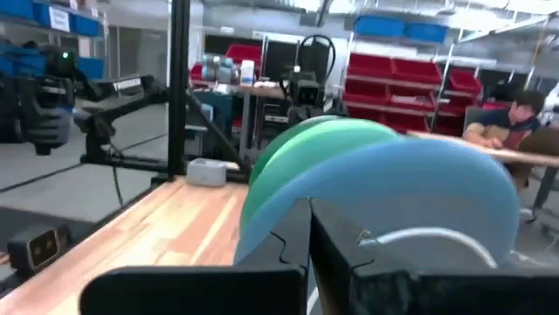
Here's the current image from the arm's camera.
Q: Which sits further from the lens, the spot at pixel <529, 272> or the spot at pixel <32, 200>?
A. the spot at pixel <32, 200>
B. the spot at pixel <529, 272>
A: A
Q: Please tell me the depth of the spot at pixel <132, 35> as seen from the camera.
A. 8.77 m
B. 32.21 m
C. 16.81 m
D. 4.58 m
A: D
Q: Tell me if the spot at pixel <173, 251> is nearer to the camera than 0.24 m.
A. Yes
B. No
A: B
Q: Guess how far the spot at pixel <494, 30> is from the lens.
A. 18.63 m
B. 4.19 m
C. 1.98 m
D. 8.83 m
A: B
